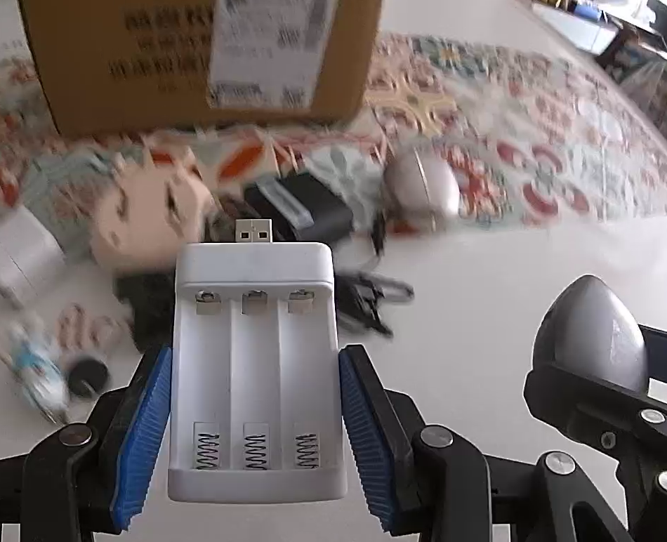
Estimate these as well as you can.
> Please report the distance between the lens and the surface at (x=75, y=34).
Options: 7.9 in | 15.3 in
7.9 in
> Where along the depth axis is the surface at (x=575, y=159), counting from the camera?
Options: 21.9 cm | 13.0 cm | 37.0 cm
37.0 cm
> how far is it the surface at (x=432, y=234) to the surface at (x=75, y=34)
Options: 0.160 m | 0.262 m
0.262 m
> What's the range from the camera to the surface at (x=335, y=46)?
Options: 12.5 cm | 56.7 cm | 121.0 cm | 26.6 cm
26.6 cm
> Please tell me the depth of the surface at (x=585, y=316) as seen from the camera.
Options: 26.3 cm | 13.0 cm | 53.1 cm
13.0 cm
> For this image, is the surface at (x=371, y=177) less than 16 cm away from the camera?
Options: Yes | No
No
